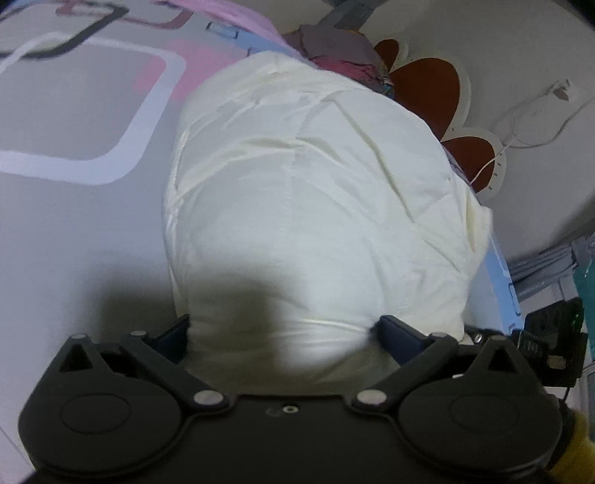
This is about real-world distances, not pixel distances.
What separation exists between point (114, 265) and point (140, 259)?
0.02 metres

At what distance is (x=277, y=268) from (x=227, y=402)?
7.1 centimetres

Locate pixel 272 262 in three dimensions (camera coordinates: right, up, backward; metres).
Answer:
(-0.009, -0.004, -0.124)

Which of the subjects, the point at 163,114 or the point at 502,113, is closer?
the point at 163,114

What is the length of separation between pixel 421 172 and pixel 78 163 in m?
0.22

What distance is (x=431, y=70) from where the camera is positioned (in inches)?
46.18

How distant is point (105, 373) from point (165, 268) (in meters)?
0.09

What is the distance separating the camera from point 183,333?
0.382 feet

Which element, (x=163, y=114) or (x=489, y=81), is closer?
(x=163, y=114)

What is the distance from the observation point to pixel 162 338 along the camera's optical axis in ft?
0.33

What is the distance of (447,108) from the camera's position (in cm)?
112.1

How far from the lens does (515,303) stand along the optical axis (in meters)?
0.62

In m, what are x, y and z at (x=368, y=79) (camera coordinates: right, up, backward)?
(0.398, 0.907, -1.200)

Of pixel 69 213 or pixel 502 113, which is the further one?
pixel 502 113

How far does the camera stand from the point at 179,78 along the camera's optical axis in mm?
227

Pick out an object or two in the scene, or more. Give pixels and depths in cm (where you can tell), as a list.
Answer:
- headboard (431, 89): 119.1 cm
- bed cover (74, 194): 12.9 cm
- cream quilt (316, 208)

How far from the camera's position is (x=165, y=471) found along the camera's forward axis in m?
0.04

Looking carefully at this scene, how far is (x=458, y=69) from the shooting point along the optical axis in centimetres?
104.0
